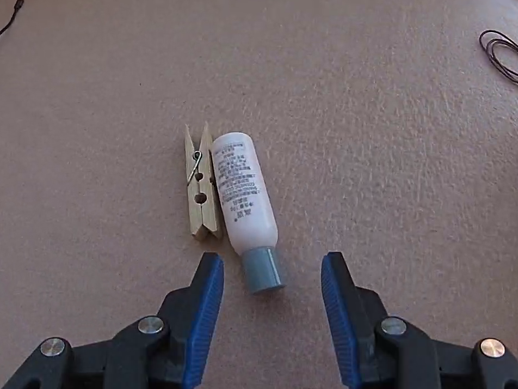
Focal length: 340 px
Query: Find the true width of the white bottle @ [252, 231]. Measure in cm. A rough figure will do.
Result: 2 cm
Query: Could you estimate how far the white bottle @ [252, 231] is from the camera, in cm? A rough figure will do.
Result: 13 cm
